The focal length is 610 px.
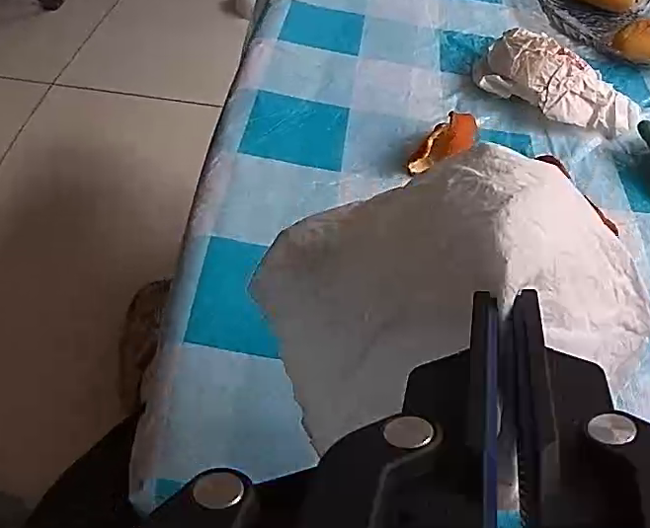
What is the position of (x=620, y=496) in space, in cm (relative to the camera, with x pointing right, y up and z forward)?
(3.6, -3.2, 6.9)

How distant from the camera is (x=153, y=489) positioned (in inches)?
7.94

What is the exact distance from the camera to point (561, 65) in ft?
1.129

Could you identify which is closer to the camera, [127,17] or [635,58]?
[635,58]

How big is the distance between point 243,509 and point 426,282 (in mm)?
78

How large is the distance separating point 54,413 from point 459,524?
689mm

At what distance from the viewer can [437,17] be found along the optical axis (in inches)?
16.69

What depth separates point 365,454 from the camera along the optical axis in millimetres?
79

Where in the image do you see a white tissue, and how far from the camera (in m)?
(439, 266), 0.137 m

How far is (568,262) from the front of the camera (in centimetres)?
13.6

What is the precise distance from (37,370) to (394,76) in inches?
22.43

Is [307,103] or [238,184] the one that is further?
[307,103]

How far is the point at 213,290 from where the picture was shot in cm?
25.7

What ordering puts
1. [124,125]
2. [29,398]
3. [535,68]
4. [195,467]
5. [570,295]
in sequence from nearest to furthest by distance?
[570,295] < [195,467] < [535,68] < [29,398] < [124,125]

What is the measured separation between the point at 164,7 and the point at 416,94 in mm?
1018

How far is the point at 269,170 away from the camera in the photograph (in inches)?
12.03

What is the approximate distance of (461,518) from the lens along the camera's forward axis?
0.072 meters

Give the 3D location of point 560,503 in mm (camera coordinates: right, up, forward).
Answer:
(28, -33, 71)
